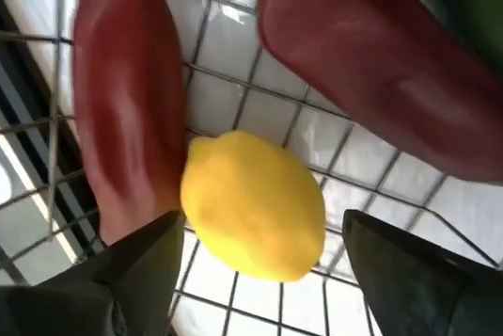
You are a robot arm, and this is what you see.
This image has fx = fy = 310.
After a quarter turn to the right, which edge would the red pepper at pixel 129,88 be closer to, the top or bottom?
top
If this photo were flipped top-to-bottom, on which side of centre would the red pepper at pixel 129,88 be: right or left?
left
